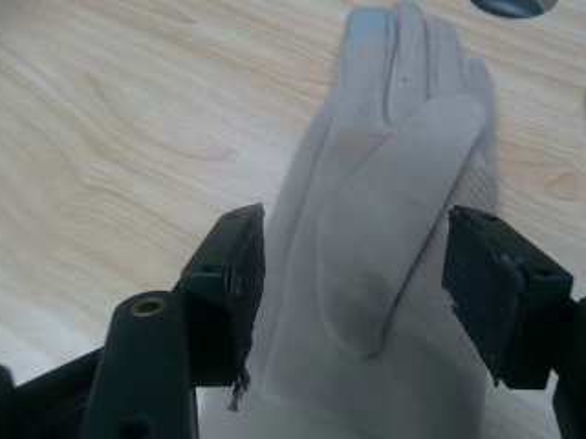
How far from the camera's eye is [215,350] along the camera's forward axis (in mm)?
76

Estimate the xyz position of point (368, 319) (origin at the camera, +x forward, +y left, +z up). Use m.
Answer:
(0.138, -0.027, -0.035)

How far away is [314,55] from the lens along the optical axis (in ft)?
0.665

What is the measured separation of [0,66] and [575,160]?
0.291 metres

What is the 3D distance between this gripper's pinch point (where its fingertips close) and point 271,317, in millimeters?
53

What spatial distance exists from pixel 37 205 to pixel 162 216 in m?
0.059

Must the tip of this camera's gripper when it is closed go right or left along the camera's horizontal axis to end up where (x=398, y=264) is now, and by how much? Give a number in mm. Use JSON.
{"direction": "right", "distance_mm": 22}

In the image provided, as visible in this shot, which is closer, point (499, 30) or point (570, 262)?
point (570, 262)

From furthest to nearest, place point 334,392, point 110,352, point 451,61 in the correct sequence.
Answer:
point 451,61, point 334,392, point 110,352

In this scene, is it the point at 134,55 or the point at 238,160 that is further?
the point at 134,55

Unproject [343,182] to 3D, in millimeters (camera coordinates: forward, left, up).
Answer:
(156, -20, 15)

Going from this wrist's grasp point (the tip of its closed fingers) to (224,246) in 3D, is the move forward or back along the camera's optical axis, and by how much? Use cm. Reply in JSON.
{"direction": "back", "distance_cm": 3.0}

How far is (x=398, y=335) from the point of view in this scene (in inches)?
5.38

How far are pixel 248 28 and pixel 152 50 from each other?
2.06 inches

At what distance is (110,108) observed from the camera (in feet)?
0.663

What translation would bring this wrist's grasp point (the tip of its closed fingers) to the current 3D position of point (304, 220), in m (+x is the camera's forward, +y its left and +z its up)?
(0.049, 0.010, 0.006)

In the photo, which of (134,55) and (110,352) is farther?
(134,55)

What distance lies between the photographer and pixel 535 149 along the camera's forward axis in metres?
0.165

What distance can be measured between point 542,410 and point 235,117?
0.169 meters

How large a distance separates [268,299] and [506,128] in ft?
0.418

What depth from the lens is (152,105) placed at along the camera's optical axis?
0.200 m

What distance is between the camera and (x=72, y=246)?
0.563 feet

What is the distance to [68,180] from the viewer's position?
18.7 cm

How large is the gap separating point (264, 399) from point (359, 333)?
40mm

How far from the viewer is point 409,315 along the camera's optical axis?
0.137m

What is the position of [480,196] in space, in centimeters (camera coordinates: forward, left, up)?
(15.5, -7.5, 0.9)

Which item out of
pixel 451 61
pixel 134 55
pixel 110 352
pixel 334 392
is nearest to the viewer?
pixel 110 352
